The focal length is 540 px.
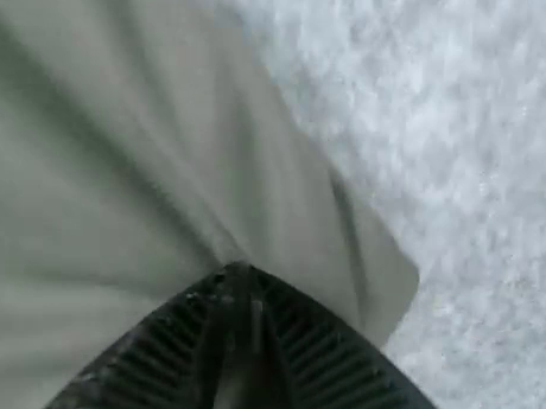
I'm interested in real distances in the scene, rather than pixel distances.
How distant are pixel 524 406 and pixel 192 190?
0.373 feet

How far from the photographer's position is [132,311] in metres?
0.13

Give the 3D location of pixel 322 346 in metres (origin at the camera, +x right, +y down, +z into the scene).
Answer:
(0.009, 0.027, 0.102)

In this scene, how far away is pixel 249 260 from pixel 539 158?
0.236 feet

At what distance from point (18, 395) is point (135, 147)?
0.07 meters

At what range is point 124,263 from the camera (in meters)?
0.12

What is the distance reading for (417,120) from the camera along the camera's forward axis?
0.12 metres

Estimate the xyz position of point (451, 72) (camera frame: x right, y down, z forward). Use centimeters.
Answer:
(3.9, -2.8, 11.6)

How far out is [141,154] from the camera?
4.47 inches

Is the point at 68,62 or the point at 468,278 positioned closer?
the point at 68,62

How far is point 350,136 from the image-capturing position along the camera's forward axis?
11.9cm

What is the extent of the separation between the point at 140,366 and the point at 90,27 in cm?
6.4

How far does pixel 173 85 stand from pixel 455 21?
0.06 metres

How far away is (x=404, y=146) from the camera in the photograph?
0.397ft

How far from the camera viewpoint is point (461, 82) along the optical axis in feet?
0.39

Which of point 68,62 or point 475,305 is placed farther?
point 475,305

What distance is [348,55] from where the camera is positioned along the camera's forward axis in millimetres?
113

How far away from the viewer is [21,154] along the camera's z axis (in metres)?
0.11

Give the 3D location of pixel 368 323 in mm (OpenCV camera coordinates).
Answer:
(24, 30, 135)

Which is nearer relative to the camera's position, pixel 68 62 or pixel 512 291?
pixel 68 62
